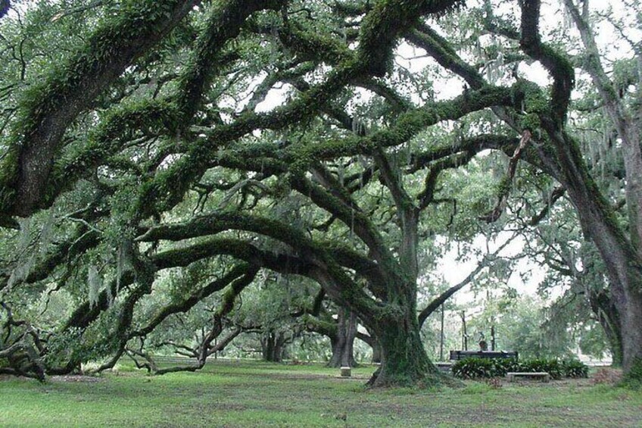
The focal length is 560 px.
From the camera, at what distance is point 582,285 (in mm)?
17750

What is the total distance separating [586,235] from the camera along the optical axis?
11578mm

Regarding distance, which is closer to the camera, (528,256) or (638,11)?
(638,11)

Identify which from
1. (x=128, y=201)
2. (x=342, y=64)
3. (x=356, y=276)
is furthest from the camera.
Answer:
(x=356, y=276)

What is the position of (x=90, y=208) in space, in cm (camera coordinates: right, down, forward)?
(-429, -10, 1049)

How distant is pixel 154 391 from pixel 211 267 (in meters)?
3.40

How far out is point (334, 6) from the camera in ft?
38.2

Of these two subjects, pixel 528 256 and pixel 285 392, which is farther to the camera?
pixel 528 256

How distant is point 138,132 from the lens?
970 centimetres

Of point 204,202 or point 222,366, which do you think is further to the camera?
point 222,366

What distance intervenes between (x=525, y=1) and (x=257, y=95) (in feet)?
14.8

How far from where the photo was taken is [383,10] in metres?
5.94

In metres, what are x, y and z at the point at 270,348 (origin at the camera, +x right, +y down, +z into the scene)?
(-3.35, 8.92, 37.50)

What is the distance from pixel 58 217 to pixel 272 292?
37.9 feet

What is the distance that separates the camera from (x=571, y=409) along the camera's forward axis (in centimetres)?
888

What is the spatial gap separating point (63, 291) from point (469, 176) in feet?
45.9

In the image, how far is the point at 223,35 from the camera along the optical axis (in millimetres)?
5645

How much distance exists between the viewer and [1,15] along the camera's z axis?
16.4ft

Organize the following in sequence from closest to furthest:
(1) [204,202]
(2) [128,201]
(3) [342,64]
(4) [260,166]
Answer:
(3) [342,64] → (2) [128,201] → (4) [260,166] → (1) [204,202]

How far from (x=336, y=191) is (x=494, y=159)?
384 centimetres

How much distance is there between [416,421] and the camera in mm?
7410

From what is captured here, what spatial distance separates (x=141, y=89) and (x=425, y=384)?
854cm

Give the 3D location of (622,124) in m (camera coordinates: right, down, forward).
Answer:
(5.72, -1.69, 10.69)
